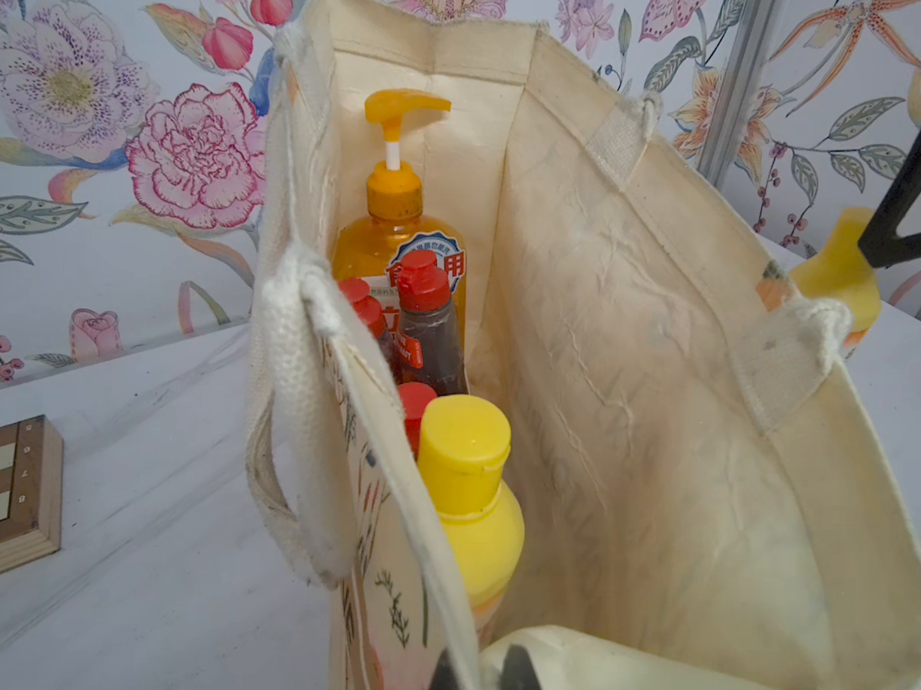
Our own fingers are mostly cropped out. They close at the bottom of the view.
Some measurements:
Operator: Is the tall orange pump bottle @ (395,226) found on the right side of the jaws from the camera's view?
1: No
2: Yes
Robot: 1: No
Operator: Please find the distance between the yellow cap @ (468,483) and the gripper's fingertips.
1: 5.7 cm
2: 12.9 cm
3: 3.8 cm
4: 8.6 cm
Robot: 1: 5.7 cm
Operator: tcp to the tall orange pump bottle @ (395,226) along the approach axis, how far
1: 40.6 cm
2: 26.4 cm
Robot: 2: 26.4 cm
